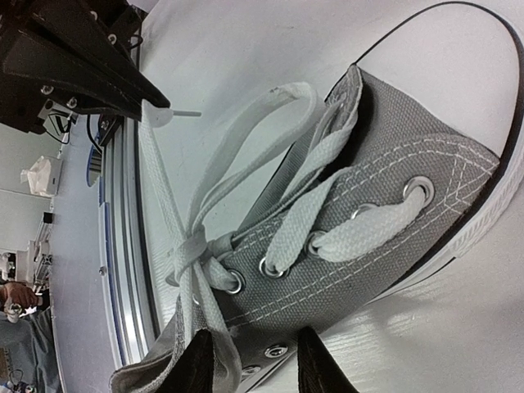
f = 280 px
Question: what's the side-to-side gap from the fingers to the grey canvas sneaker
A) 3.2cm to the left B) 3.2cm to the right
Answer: B)

